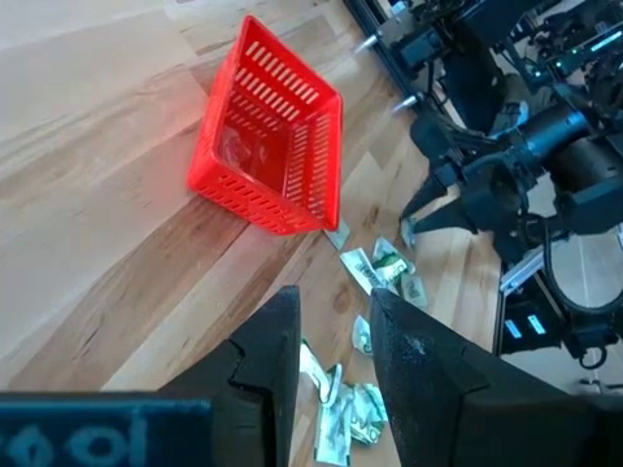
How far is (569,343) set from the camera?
2.637 ft

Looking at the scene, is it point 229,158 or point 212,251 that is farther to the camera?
point 229,158

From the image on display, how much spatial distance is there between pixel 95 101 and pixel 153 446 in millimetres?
286

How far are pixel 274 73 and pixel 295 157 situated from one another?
0.075 meters

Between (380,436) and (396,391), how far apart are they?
0.997 feet

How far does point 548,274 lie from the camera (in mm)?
730

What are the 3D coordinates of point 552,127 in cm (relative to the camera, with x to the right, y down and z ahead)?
(22.2, -9.8, 39.1)

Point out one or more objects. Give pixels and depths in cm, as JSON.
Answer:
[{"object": "basket", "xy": [266, 143], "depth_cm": 37.9}]

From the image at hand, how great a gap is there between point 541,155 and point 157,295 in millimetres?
360

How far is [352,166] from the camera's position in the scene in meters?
0.474

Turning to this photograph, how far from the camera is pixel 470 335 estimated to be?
54.1cm

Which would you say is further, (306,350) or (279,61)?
(279,61)

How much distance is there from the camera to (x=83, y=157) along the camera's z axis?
0.251 m

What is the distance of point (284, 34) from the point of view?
469 millimetres

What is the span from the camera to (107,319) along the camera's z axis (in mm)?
229

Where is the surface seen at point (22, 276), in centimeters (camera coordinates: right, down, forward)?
(-14.6, 2.2, 20.6)

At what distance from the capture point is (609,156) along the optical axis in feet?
1.192

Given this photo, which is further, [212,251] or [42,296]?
[212,251]
